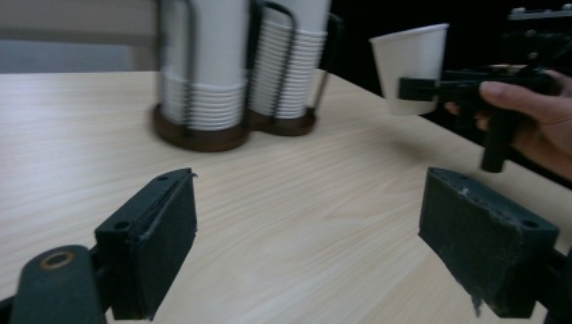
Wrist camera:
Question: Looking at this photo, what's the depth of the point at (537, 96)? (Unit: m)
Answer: About 0.260 meters.

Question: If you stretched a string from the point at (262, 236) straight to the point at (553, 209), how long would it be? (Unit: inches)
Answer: I'd say 14.1 inches.

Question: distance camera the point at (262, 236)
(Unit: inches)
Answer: I'd say 8.1 inches.

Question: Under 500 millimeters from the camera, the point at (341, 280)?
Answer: Yes

